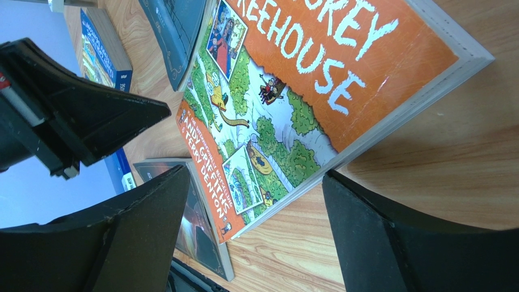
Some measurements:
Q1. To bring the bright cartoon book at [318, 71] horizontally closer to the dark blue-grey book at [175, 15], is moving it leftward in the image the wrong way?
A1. No

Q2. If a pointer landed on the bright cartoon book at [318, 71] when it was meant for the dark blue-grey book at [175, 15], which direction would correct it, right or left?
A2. Left

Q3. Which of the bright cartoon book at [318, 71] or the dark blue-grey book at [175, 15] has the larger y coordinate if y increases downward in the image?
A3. The bright cartoon book

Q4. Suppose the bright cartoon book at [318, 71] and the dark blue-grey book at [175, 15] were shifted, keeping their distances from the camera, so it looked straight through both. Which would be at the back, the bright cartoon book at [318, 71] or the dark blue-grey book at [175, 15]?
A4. The dark blue-grey book

